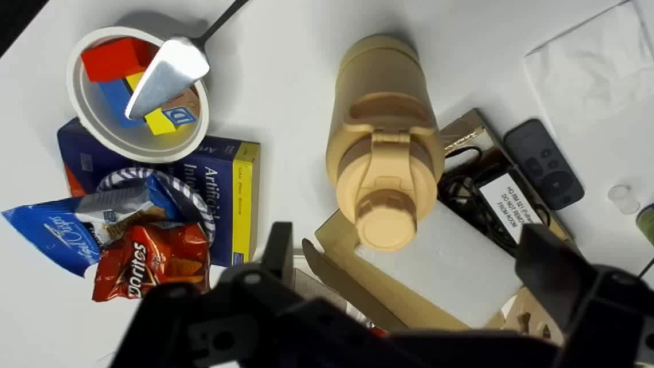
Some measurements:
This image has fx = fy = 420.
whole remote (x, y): (544, 164)
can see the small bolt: N
